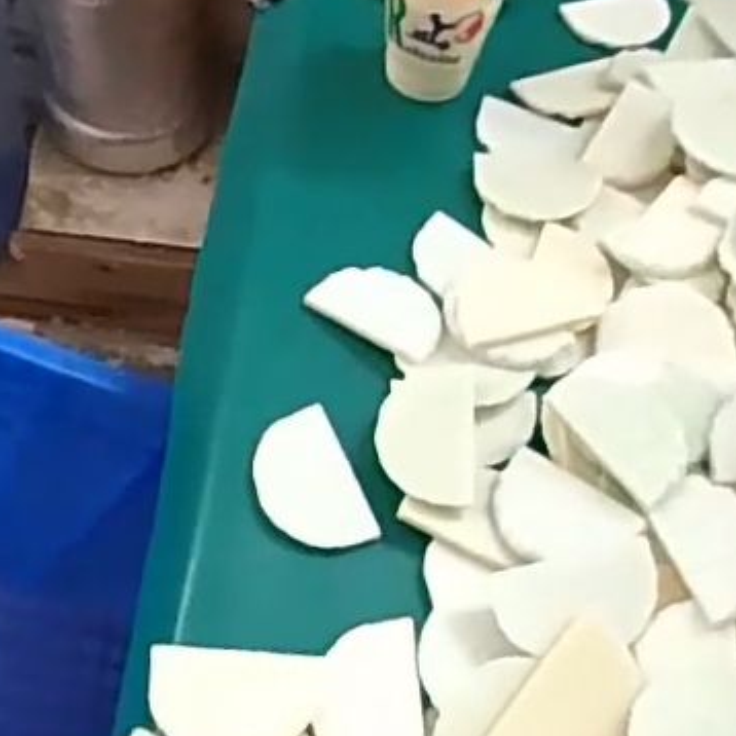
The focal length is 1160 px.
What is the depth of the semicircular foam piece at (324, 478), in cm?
51.8
